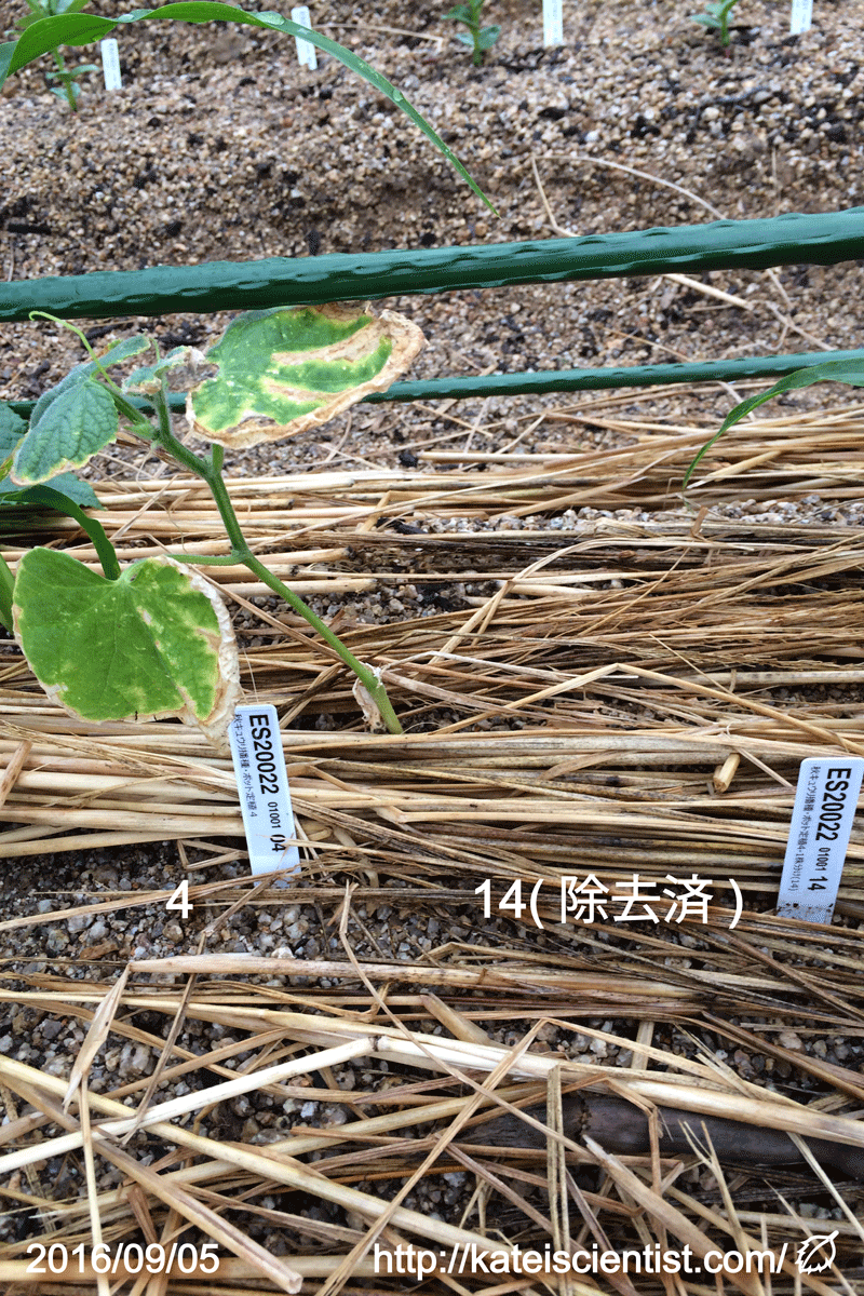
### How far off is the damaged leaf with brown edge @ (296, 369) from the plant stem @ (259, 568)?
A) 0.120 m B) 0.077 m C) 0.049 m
B)

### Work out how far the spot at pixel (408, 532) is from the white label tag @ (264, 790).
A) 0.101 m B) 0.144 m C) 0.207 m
C)

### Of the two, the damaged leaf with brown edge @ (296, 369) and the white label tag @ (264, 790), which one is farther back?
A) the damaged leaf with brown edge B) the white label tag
B)

